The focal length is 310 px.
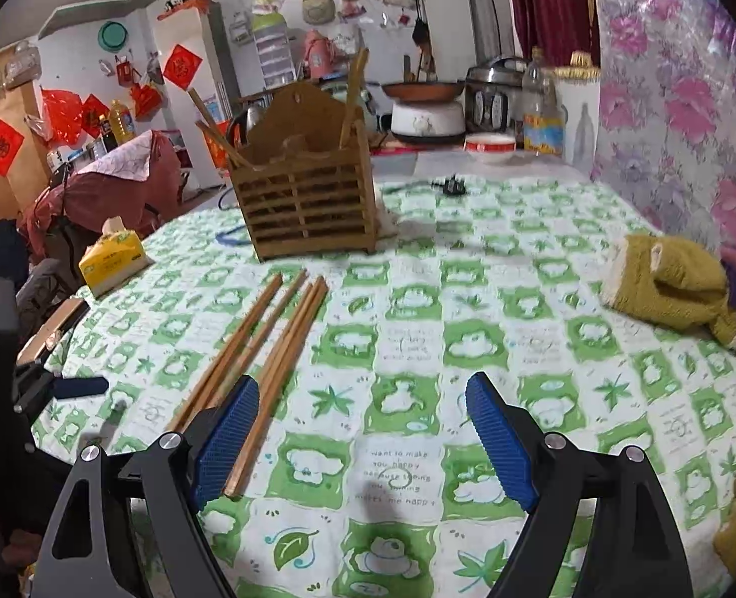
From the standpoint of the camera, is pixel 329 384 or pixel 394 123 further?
pixel 394 123

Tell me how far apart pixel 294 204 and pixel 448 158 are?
21.23 inches

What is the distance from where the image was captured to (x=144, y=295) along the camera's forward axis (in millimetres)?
336

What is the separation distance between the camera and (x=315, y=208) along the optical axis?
1.020ft

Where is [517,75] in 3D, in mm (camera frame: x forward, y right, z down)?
(622, 424, -624)

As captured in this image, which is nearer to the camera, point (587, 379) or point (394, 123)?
point (587, 379)

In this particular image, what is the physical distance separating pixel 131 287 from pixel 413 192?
46.8 centimetres

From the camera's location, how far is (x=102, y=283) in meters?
0.352

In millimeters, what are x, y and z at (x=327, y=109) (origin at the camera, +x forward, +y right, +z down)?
(293, -44, -209)

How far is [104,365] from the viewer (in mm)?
229

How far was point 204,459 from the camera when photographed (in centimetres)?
6.4

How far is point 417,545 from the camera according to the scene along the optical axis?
0.106 m

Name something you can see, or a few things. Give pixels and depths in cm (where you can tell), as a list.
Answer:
- chopsticks (281, 356): 21.7 cm
- tilt (212, 131): 25.1 cm
- mustard-coloured glove (676, 281)

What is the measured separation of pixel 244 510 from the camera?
0.127 meters

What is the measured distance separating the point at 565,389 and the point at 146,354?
34.8 cm

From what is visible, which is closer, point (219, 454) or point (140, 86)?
point (219, 454)

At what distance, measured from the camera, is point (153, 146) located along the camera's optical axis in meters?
1.405

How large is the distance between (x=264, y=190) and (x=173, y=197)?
2016mm
